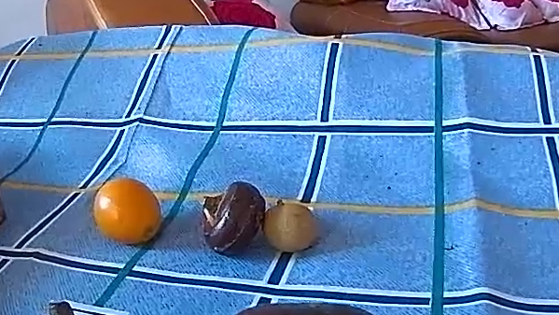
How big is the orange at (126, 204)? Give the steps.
Actual size ≈ 3.6 cm
Edge pixels: (126, 177), (126, 243)
Apparent size = 243 - 177 = 66 px
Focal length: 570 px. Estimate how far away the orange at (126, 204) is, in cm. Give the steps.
Distance = focal length * actual size / apparent size = 570 * 3.6 / 66 = 31.1 cm
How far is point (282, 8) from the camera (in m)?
2.800
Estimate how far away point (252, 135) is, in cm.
40.2
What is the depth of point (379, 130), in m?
0.385
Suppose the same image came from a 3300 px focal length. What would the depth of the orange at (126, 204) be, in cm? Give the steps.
Distance = focal length * actual size / apparent size = 3300 * 3.6 / 66 = 180.0 cm
